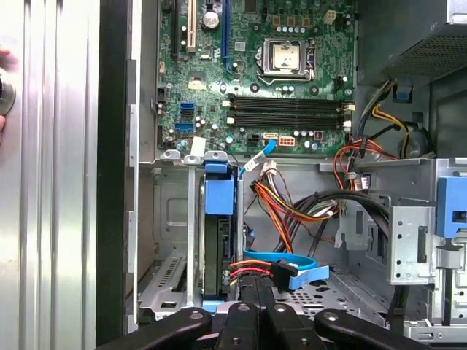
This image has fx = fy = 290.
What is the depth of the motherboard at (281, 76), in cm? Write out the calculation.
Physical size ≈ 25.0 cm
Edges: (157, 75), (352, 78)
Size in the image = √((352 − 157)² + (78 − 75)²) = 195 px
Depth = focal length × physical size ÷ size in the image = 290 × 25.0 ÷ 195 = 37.2 cm
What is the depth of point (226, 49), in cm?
36.0
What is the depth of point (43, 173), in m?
0.374
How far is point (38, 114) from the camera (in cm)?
37.4
